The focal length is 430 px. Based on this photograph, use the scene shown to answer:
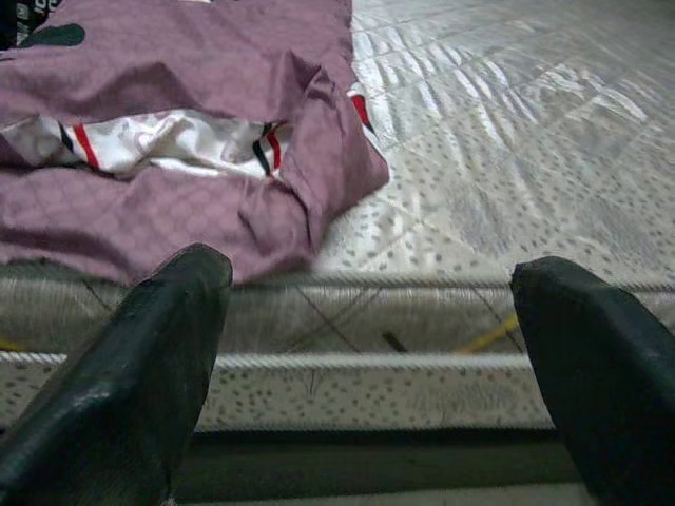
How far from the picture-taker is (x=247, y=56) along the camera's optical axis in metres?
0.400

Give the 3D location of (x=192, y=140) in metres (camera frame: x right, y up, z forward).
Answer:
(-0.124, 0.091, 0.364)

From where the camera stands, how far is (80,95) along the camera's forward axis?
1.101 ft

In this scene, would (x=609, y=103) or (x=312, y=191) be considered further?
(x=609, y=103)

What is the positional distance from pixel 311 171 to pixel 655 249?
1.161 feet

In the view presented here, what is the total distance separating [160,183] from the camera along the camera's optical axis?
337mm

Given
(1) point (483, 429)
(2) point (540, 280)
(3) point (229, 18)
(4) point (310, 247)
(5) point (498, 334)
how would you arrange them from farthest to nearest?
1. (3) point (229, 18)
2. (1) point (483, 429)
3. (5) point (498, 334)
4. (4) point (310, 247)
5. (2) point (540, 280)

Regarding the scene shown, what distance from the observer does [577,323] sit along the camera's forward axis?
76 mm

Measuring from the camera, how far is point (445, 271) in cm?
35.9

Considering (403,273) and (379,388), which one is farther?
(379,388)

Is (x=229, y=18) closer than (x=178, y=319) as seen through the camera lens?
No

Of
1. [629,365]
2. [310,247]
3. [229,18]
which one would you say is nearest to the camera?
[629,365]

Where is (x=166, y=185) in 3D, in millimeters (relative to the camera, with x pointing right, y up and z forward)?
(-136, 50, 338)

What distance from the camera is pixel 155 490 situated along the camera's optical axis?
68 mm

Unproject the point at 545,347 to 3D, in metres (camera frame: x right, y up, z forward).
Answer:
(0.043, -0.020, 0.089)

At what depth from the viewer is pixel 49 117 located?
326 mm

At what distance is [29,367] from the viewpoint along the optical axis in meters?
0.331

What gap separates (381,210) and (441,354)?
0.462ft

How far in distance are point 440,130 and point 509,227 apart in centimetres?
18.3

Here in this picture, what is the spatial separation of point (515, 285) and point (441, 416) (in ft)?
1.204

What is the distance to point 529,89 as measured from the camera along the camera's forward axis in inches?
27.30

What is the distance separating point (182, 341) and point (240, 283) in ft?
0.771

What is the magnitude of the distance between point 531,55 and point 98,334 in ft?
3.097
